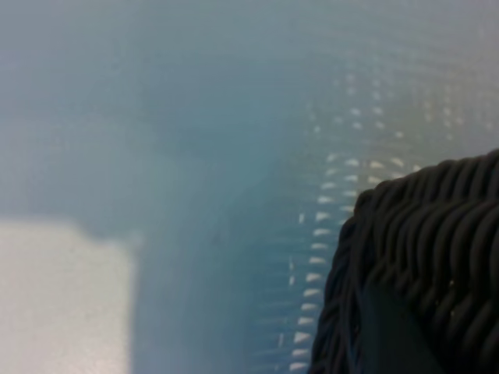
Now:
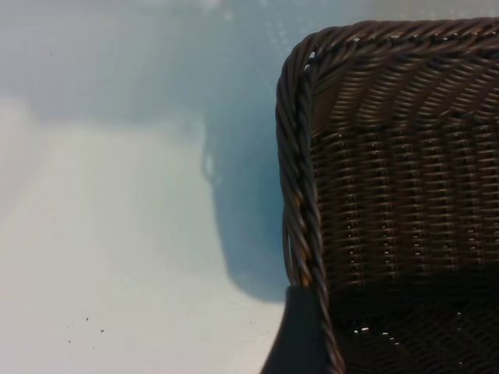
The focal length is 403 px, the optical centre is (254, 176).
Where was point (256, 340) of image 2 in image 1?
out of view
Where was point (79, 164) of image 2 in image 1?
out of view
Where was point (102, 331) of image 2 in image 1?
out of view
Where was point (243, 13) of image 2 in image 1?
out of view
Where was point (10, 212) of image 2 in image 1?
out of view
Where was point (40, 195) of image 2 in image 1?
out of view
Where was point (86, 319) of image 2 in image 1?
out of view
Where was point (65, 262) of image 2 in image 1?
out of view
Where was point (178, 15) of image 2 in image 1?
out of view
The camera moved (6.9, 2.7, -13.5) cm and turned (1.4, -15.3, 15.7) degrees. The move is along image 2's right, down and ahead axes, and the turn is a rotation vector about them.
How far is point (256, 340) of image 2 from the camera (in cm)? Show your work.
Same point in image 1: out of view, so can't triangulate
Depth ≈ 41.3 cm
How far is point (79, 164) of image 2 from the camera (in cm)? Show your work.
Same point in image 1: out of view, so can't triangulate
Depth ≈ 39.5 cm
